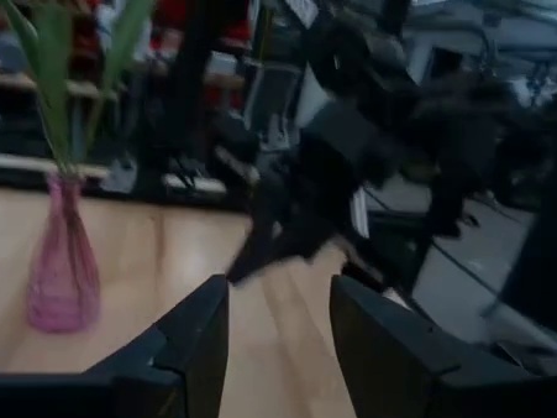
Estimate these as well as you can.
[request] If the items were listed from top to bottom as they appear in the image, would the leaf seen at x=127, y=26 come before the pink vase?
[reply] Yes
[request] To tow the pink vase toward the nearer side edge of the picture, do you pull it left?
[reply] Yes
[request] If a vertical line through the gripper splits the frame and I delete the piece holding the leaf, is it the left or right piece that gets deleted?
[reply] Left
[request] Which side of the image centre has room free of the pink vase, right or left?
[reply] Right
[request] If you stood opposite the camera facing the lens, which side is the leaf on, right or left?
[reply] Right
